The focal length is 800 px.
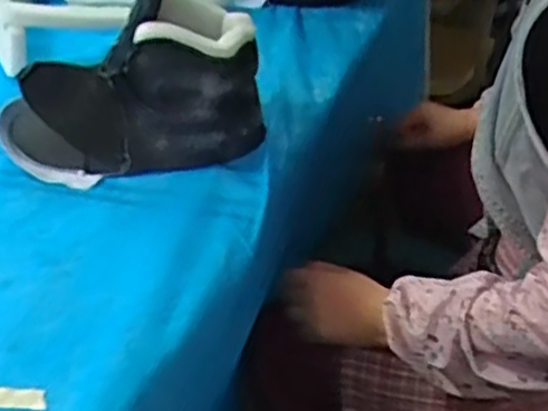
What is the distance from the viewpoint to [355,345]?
2.629 ft

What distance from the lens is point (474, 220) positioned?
1.000m

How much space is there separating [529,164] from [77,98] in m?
0.444

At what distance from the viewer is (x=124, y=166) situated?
32.05 inches

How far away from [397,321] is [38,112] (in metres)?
0.420

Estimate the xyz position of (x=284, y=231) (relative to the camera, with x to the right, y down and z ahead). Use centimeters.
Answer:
(1.0, 2.5, 78.0)

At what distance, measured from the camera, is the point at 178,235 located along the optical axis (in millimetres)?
710

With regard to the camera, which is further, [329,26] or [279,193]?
[329,26]

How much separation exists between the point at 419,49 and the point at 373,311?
0.592m

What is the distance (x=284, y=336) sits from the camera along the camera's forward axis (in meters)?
0.814

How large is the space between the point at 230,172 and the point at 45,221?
0.180 metres

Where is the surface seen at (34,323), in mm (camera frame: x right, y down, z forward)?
(-190, 93, 649)

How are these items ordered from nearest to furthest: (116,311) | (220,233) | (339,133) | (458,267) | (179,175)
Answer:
(116,311) → (220,233) → (179,175) → (339,133) → (458,267)

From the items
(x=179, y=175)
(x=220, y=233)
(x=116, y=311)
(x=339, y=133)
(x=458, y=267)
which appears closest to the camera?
(x=116, y=311)

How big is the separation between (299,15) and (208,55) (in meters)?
0.374

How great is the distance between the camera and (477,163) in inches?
29.21

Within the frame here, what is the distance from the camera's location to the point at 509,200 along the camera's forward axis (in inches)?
28.46

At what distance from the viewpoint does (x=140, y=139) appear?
80.1 centimetres

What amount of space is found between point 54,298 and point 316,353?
27.5 centimetres

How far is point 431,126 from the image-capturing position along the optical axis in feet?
3.745

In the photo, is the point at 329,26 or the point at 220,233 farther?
the point at 329,26

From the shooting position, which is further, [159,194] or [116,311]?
[159,194]

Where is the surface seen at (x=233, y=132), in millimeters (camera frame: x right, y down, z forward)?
(-40, -73, 801)
